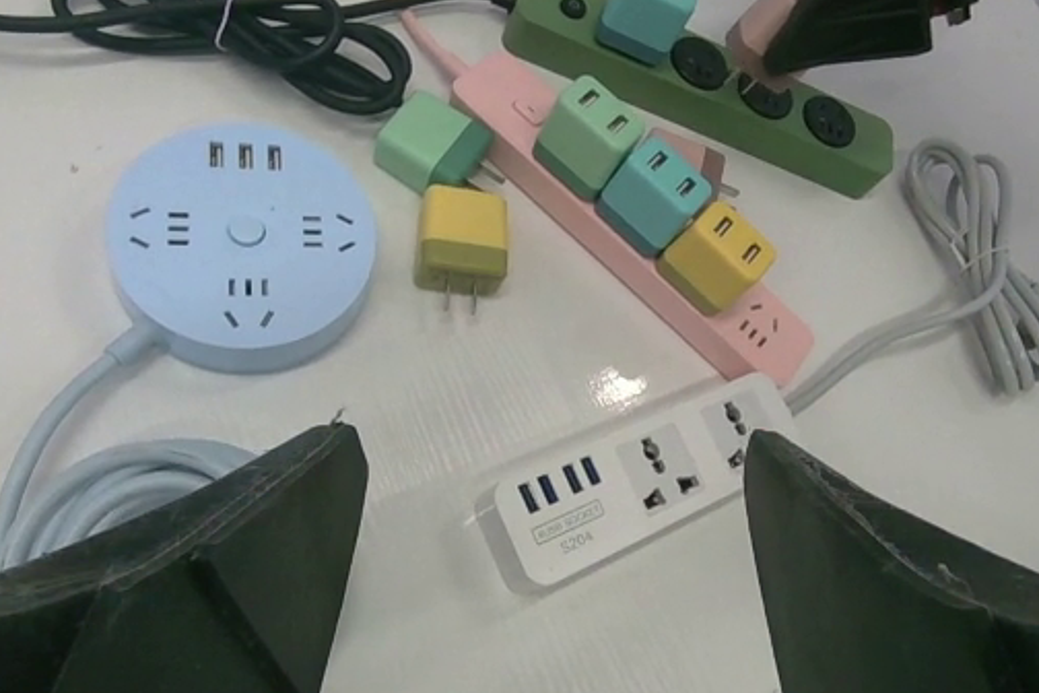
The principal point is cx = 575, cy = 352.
(1) The camera defines the axes x right, y down, z forward. What's the position of the teal USB plug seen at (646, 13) relative to it in inches?
Solution: (1.4, -6.9, 16.5)
(2) The camera defines the axes x right, y down, z forward. What's the position of the round blue socket relative to it in inches?
Solution: (-5.5, -1.9, 13.2)
